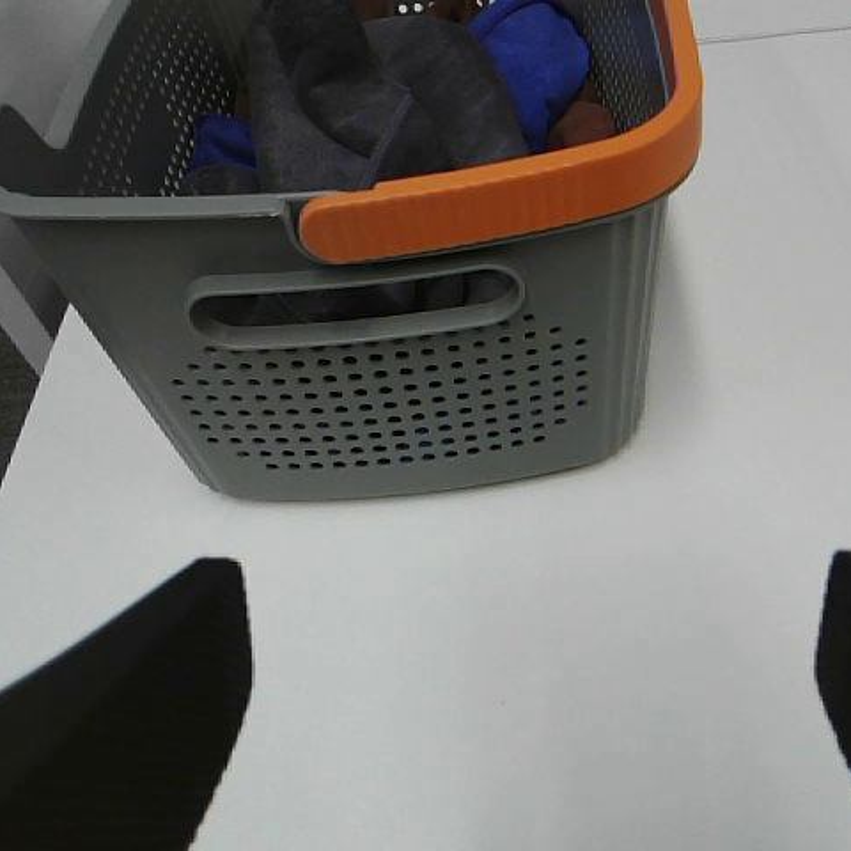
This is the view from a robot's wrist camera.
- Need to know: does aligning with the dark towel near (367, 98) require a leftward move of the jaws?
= yes
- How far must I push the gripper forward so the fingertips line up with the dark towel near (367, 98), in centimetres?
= 42
